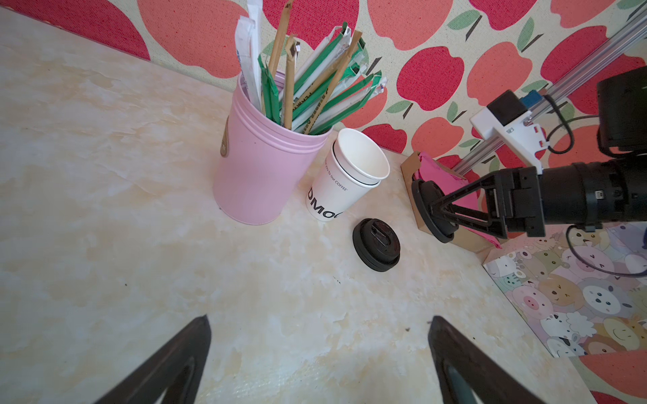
[request] With the gripper camera view in mind, would the cup be wider than 4 centimetres? Yes or no?
[reply] Yes.
[request] The black lid is the goal: which vertical direction on screen gets the cup there?
[reply] Down.
